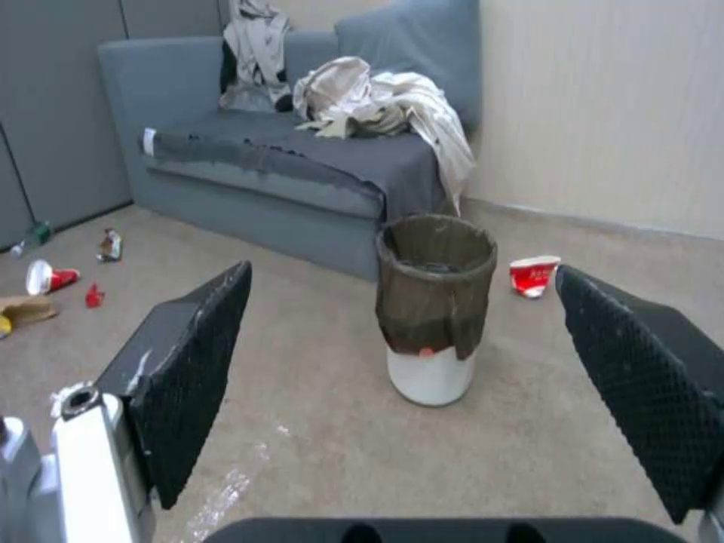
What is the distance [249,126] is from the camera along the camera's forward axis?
5.150 feet

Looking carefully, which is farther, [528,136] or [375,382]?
[528,136]

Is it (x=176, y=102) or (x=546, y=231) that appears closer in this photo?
(x=546, y=231)

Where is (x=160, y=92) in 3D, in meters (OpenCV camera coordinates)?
(-0.935, -0.641, 1.712)

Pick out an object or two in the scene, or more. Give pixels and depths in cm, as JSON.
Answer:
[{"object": "trash can", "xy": [436, 305], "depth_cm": 68.8}]

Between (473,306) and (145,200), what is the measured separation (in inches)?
66.24

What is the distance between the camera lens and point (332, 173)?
1.128 metres

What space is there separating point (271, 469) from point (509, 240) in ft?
3.559

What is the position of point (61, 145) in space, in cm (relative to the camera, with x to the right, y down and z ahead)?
(-130.0, -42.5, 159.4)

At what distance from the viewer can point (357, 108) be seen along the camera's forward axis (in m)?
1.395

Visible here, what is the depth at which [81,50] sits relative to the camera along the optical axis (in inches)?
63.11

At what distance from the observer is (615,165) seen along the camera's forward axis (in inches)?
56.11

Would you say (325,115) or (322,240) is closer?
(322,240)

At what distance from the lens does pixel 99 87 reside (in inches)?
66.07

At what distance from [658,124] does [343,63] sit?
3.862ft

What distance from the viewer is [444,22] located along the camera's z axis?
1.437m

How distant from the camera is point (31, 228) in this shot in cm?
155.1

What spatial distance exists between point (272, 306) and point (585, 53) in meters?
1.319
